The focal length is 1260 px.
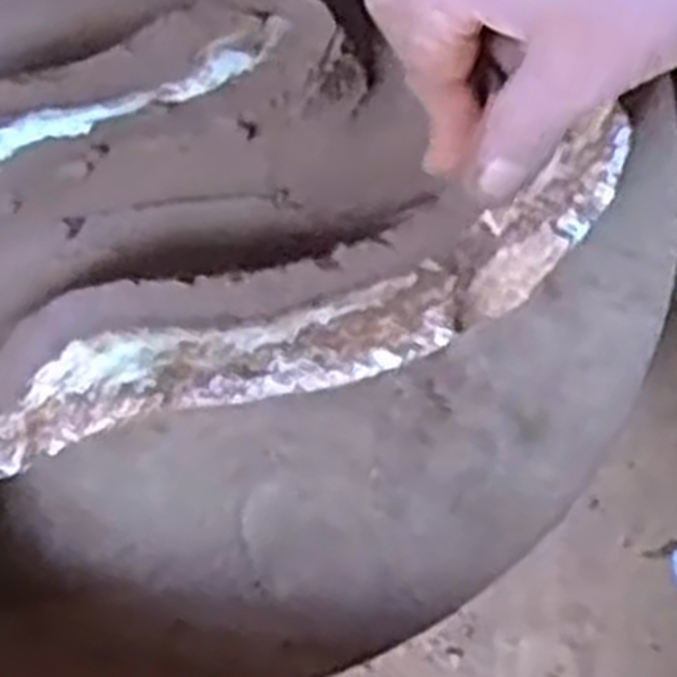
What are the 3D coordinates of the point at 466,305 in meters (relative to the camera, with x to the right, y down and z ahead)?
(0.042, -0.011, 0.414)

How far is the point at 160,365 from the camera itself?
38.9cm

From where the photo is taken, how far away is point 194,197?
1.362 feet

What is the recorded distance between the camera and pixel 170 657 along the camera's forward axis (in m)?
0.43

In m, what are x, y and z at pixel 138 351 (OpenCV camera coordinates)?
(-0.062, 0.004, 0.388)

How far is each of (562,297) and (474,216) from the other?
0.07 metres

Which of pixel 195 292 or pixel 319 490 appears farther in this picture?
pixel 319 490

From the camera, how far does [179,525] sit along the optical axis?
1.438ft

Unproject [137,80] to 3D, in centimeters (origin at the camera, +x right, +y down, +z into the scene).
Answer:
(-6.6, -8.5, 40.8)

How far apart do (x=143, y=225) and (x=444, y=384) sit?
122 mm

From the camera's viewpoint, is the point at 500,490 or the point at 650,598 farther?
the point at 650,598

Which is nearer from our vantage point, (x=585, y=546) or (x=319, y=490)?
(x=319, y=490)

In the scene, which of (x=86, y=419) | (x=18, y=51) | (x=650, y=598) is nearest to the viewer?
(x=86, y=419)

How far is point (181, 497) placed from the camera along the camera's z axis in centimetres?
44.0

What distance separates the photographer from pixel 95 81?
406mm

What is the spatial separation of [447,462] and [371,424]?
3.0cm

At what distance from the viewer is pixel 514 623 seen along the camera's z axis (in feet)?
2.33

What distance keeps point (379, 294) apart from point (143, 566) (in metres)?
0.13

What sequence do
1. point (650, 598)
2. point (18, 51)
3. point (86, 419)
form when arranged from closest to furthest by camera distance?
point (86, 419) < point (18, 51) < point (650, 598)

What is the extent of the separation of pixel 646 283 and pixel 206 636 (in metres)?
0.20

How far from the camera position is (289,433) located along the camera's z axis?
442 mm

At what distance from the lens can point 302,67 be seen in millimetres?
413

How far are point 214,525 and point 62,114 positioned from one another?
149 millimetres
